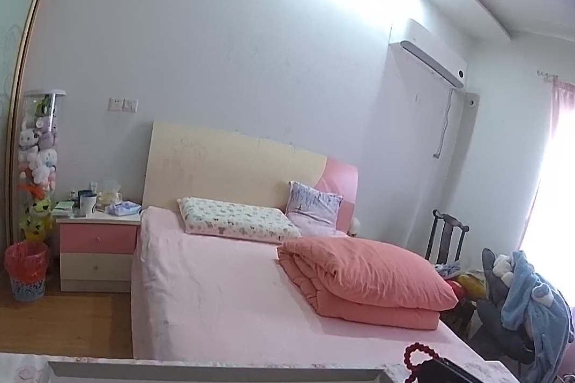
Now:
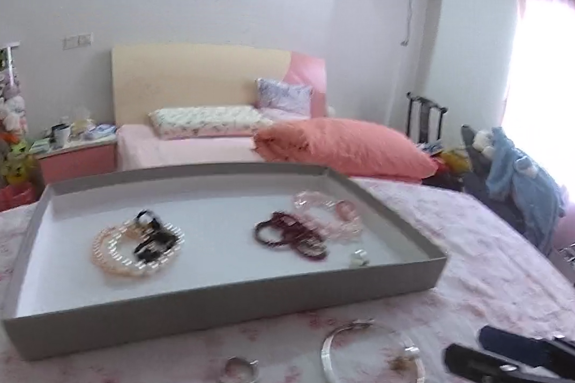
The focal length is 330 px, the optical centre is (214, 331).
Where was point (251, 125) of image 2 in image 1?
[277, 232]
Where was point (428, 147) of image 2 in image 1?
[447, 268]
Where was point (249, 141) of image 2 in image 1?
[274, 250]
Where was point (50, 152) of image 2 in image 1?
[72, 219]
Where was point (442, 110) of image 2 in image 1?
[464, 228]
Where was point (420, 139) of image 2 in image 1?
[439, 259]
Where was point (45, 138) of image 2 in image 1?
[70, 201]
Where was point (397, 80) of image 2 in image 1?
[424, 194]
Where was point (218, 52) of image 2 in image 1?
[257, 146]
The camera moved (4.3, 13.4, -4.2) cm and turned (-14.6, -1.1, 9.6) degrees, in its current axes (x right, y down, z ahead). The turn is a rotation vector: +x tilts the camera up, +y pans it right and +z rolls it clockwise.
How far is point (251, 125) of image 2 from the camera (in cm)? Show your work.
Match in image 1: (277, 232)
Lens distortion: too large to triangulate
Depth by eye ≈ 155.2 cm
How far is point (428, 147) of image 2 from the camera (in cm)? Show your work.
Match in image 1: (447, 268)
Lens distortion: too large to triangulate
Depth by eye ≈ 178.2 cm
